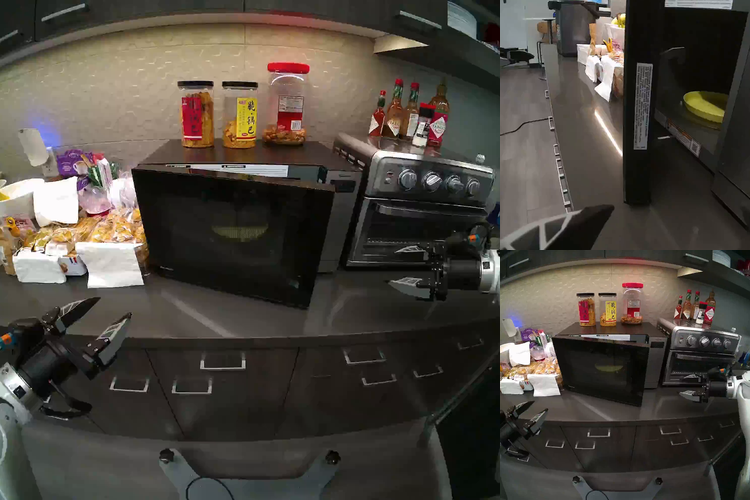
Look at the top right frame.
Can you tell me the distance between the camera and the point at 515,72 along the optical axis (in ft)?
15.197

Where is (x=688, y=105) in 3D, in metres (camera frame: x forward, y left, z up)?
(0.489, -0.145, 0.050)

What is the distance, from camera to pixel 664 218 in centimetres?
28.5

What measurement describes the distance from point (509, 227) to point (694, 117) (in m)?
1.330

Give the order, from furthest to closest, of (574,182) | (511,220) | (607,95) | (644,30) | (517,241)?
1. (511,220)
2. (607,95)
3. (574,182)
4. (644,30)
5. (517,241)

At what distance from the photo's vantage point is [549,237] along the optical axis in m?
0.077

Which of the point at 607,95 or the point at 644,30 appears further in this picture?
the point at 607,95

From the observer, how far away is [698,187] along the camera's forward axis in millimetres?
341

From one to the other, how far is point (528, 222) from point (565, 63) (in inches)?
37.64

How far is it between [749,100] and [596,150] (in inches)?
12.24

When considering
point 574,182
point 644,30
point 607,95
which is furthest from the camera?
point 607,95

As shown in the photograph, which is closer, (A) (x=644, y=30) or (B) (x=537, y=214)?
(A) (x=644, y=30)

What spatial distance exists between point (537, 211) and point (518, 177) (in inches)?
16.64

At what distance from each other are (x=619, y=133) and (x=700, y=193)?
25.0cm

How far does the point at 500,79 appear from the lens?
4.172 metres

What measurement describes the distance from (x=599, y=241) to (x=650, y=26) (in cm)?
25.0

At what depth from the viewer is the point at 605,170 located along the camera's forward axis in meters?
0.390

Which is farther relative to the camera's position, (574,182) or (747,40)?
(574,182)

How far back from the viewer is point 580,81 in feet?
2.995

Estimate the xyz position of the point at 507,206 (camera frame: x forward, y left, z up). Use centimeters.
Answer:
(141.8, 79.7, -52.4)

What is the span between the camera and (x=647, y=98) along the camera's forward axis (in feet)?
0.773

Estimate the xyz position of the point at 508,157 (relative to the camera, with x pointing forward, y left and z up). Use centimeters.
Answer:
(192.8, 101.4, -26.8)

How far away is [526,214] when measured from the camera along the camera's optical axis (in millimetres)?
1356
